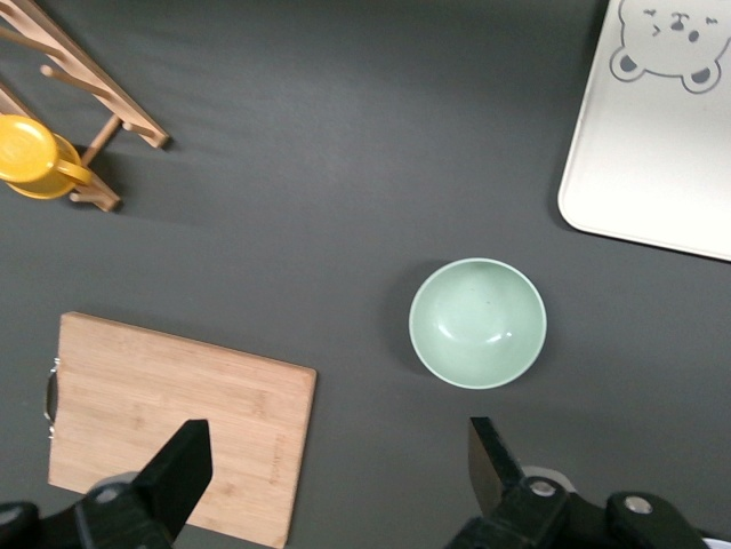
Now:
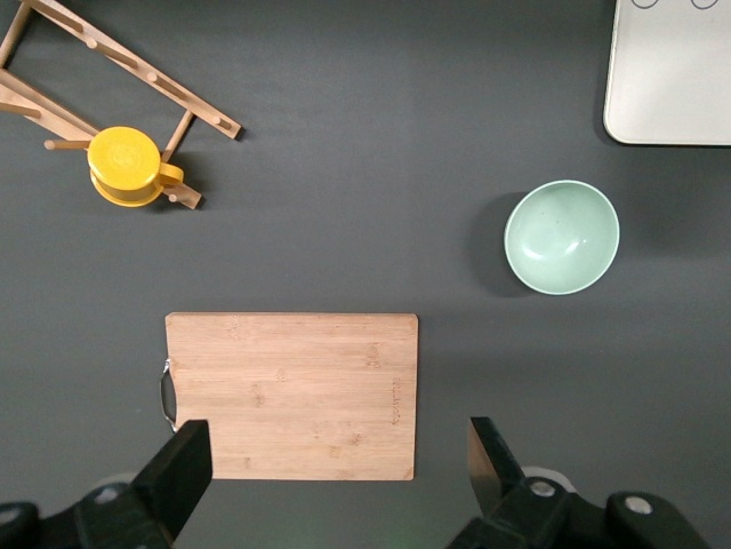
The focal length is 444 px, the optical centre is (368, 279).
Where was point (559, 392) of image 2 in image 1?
[460, 494]
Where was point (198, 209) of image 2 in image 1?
[113, 213]
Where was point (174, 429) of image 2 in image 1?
[52, 431]
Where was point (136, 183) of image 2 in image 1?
[24, 176]
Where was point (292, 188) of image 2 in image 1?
[209, 209]
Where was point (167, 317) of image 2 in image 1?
[63, 316]
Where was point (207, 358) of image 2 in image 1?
[94, 366]
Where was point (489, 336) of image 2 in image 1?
[391, 412]
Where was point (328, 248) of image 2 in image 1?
[235, 279]
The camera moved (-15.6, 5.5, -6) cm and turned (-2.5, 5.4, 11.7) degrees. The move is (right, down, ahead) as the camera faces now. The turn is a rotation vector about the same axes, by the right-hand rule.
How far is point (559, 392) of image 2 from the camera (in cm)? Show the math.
In image 1: (460, 494)
Lens distortion: small
Corrected for the turn = (460, 494) rotated by (2.5, -5.4, -11.7) degrees = (454, 449)
Shift in x = 454 - 559 = -105 px
Pixels from centre = 454 - 368 = 86 px
Depth = (focal length * move right - pixels from centre * move ahead) / shift = (444 * (-15.6) - 86 * (-6)) / (-105) = (-6926.4 - (-516)) / (-105) = -6410.4 / (-105) = 61.1 cm
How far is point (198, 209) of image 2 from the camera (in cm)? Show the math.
In image 1: (113, 213)
Lens distortion: small
Corrected for the turn = (113, 213) rotated by (2.5, -5.4, -11.7) degrees = (42, 250)
Shift in x = 42 - 198 = -156 px
Pixels from centre = 42 - 368 = -326 px
Depth = (focal length * move right - pixels from centre * move ahead) / shift = (444 * (-15.6) - (-326) * (-6)) / (-156) = (-6926.4 - 1956) / (-156) = -8882.4 / (-156) = 56.9 cm
